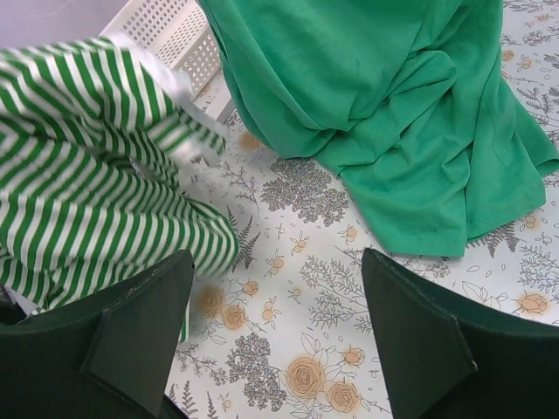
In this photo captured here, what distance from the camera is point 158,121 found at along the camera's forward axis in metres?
0.228

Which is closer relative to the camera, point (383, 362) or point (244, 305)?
point (383, 362)

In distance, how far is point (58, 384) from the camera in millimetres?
62

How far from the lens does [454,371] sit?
0.071 metres

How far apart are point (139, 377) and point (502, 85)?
0.448 metres

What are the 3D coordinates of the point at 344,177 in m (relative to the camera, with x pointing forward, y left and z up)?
(0.415, -0.078, 0.043)

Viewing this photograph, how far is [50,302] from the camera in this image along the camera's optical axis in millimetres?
304

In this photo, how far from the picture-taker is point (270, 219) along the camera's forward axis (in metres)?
0.442

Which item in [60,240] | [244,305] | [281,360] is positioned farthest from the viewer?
[244,305]

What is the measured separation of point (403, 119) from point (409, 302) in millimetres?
329

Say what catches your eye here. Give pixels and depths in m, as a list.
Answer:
- table (306, 279): 0.394 m

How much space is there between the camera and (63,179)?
230mm

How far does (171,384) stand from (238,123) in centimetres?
37.0

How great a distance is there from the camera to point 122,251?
25.2cm

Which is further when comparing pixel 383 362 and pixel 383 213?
pixel 383 213

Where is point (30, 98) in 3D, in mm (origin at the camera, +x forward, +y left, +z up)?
(198, 146, 67)

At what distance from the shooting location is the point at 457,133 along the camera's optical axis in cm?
37.3

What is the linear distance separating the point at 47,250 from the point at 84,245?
0.071 feet
